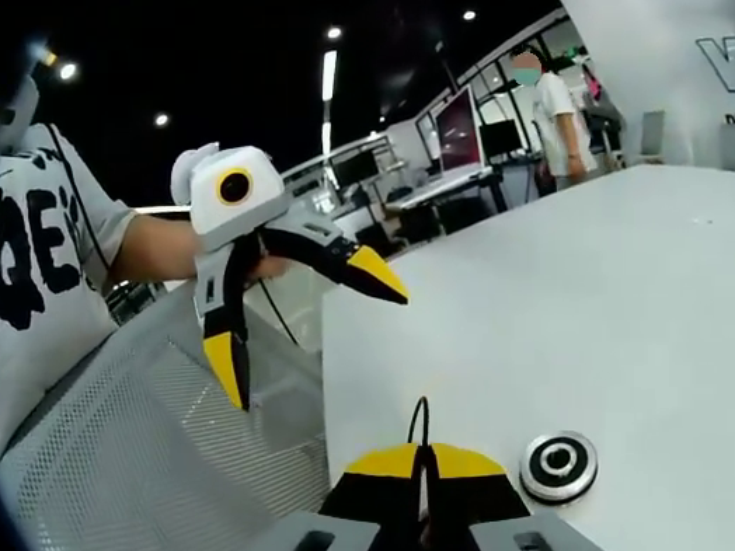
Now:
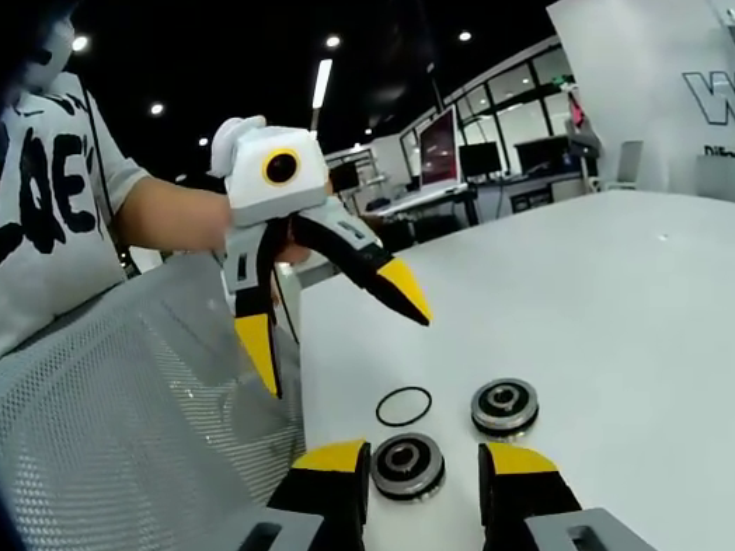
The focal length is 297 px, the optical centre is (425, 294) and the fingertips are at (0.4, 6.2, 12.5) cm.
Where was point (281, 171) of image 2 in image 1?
[235, 191]
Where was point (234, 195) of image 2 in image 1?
[197, 222]
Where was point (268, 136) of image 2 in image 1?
[218, 160]
